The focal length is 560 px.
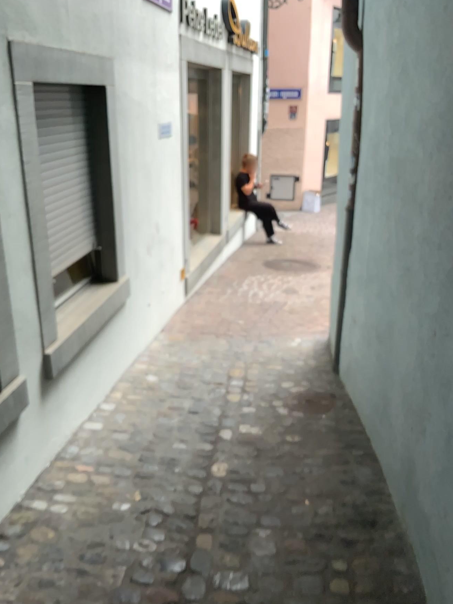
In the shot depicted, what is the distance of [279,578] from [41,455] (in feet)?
4.10

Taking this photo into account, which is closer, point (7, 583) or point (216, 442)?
point (7, 583)

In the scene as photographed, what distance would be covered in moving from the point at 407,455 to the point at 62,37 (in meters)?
2.37

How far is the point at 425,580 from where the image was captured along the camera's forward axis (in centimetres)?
189

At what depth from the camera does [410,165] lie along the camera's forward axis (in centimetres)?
215

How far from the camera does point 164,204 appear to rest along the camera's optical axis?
15.4 ft

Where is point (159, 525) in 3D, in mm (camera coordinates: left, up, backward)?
(278, -924, -2321)

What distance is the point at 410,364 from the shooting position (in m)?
2.19

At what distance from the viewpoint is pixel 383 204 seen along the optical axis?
2579mm

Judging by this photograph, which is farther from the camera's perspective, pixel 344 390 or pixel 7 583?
pixel 344 390

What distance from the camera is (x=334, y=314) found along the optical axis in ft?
12.2

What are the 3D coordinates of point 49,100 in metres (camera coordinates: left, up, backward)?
(0.85, 0.97, -2.68)

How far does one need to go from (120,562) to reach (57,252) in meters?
1.53

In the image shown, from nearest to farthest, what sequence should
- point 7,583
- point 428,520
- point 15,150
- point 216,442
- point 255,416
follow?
1. point 428,520
2. point 7,583
3. point 15,150
4. point 216,442
5. point 255,416

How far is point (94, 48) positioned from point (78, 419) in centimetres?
200

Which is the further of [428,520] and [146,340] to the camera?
[146,340]

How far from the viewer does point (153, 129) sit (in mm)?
4279

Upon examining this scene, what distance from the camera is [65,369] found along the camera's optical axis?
286 centimetres

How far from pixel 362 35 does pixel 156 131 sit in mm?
1960

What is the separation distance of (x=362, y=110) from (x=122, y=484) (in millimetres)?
2243

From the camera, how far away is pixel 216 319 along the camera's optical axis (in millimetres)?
4916

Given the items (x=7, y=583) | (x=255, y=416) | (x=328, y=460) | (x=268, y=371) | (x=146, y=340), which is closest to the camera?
(x=7, y=583)

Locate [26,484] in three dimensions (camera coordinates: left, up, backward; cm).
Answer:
(89, -81, -249)
